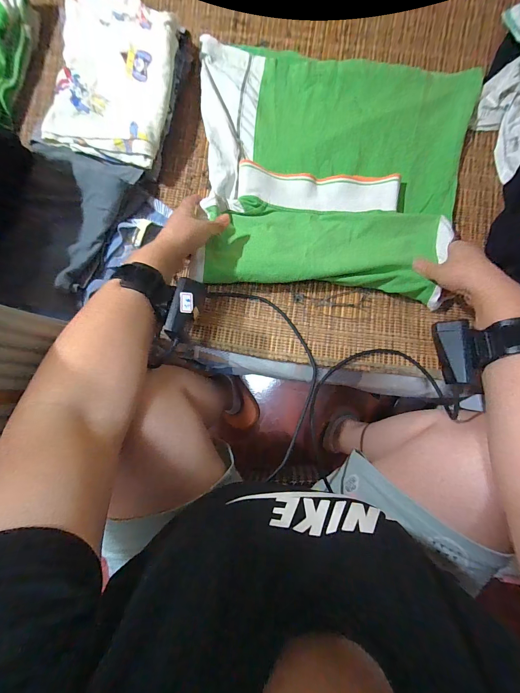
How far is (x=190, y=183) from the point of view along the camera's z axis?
487 millimetres

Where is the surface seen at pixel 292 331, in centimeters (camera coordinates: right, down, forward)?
(4.8, -2.2, 43.7)

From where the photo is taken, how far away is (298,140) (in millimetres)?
474

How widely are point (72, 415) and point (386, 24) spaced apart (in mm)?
710

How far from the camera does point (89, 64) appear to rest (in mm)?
443

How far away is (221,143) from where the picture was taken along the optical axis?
1.537 ft

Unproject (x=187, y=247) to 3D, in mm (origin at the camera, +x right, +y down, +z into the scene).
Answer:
(-89, -122, 366)

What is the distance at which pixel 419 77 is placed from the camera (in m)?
0.463

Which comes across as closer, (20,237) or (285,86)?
(20,237)

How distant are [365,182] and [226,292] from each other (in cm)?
27.5

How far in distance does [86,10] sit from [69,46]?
2.18 inches

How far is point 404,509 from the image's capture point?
34.6cm

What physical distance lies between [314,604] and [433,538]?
156mm

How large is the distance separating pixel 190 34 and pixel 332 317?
52.5 centimetres

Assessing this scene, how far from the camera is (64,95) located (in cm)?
43.6

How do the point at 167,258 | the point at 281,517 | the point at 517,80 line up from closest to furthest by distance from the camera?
the point at 281,517
the point at 167,258
the point at 517,80

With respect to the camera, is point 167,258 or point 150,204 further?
point 150,204

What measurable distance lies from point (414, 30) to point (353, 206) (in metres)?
0.304

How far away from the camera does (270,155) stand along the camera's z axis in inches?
18.66

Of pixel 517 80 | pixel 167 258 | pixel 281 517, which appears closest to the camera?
pixel 281 517

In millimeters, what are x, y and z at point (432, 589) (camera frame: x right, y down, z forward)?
(179, 253, 308)

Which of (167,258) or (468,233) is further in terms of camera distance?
(468,233)

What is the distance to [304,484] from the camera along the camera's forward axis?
533 millimetres
